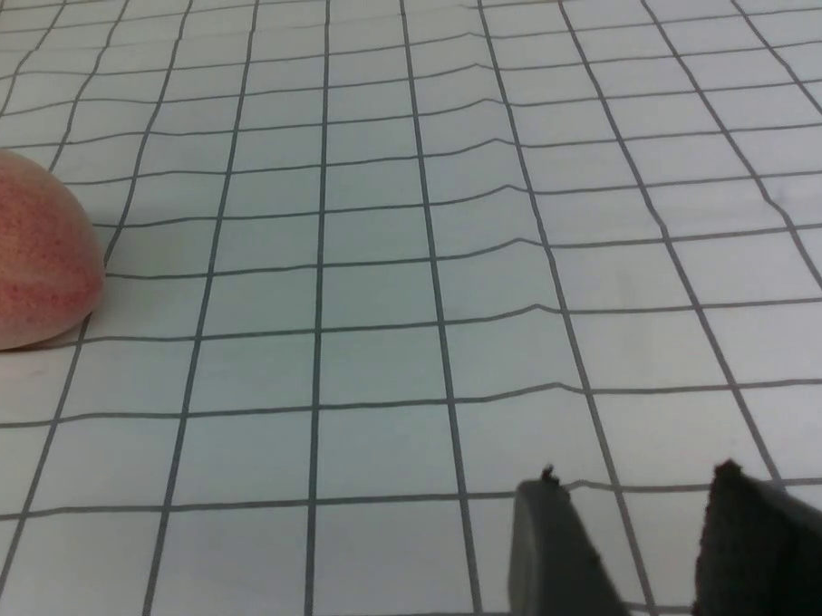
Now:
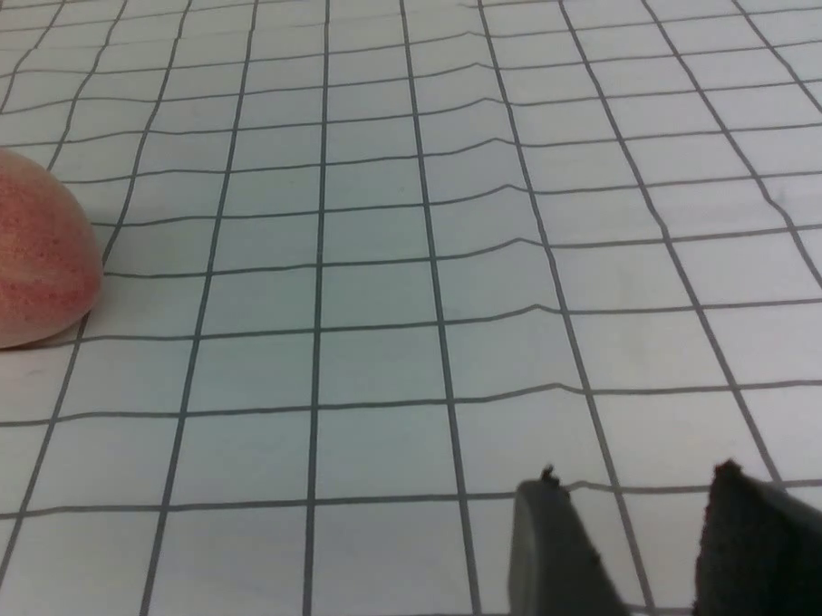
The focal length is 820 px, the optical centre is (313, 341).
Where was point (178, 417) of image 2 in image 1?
[179, 417]
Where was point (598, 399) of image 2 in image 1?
[598, 398]
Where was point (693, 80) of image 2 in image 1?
[693, 80]
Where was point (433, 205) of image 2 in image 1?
[434, 205]
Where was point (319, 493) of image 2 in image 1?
[320, 493]
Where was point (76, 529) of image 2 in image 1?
[79, 529]
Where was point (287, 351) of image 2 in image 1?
[288, 351]
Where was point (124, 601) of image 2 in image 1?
[127, 602]
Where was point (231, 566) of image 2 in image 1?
[233, 566]
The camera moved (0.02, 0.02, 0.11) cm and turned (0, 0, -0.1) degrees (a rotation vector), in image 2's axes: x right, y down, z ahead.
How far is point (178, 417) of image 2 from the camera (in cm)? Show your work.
In image 1: (179, 417)
Lens distortion: small
Without the rotation = (179, 417) rotated by (0, 0, 0.1) degrees = (179, 417)
Shift in x = 179 - 178 = 1 px, too small to triangulate
Estimated depth: about 29.2 cm
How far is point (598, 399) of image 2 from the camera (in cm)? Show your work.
In image 1: (598, 398)
Lens distortion: small
Without the rotation = (598, 398) rotated by (0, 0, 0.1) degrees = (598, 398)
Shift in y = 398 - 399 = -1 px, too small to triangulate
Estimated depth: about 27.6 cm
